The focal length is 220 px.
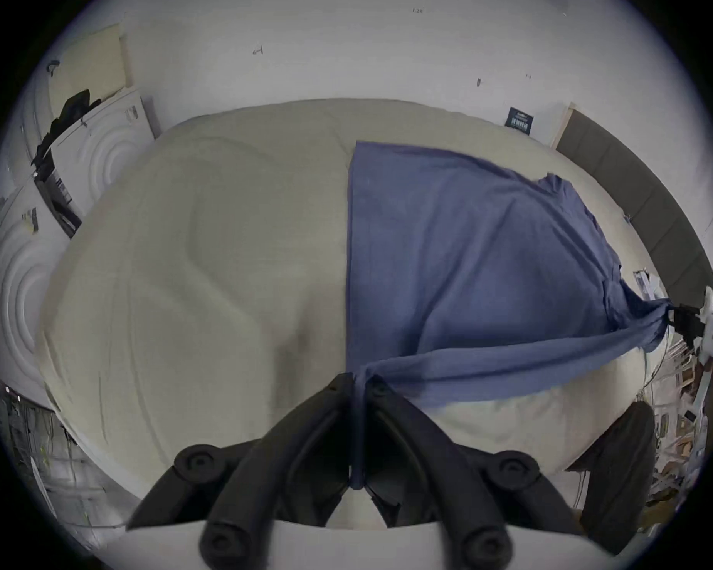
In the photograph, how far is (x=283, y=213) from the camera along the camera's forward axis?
249mm

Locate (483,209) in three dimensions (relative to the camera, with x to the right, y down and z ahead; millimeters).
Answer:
(181, -108, 266)

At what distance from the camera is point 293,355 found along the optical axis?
17.0cm

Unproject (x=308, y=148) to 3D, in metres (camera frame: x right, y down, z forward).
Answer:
(-0.090, -0.252, 0.347)

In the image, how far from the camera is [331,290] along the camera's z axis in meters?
0.199

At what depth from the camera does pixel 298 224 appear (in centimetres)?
23.9

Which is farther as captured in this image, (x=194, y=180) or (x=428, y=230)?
(x=194, y=180)

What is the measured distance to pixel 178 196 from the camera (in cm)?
27.9

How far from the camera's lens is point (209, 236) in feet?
0.754

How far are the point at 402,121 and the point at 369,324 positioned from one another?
0.585 meters

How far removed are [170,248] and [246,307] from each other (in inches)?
6.50

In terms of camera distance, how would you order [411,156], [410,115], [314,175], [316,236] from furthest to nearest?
[410,115] → [411,156] → [314,175] → [316,236]

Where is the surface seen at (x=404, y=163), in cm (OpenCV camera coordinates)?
(8.1, -20.7, 32.8)

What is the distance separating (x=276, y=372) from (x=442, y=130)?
66.1cm

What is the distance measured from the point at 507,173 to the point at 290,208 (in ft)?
1.343

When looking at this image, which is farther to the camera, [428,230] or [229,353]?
[428,230]

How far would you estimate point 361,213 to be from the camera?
249 millimetres

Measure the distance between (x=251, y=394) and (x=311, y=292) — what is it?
10.4 cm

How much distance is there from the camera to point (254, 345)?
0.171 metres

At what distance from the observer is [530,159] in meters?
0.476

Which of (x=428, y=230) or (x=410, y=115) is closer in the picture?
(x=428, y=230)

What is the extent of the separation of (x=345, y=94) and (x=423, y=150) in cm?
68.1

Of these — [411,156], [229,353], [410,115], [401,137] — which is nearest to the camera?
[229,353]
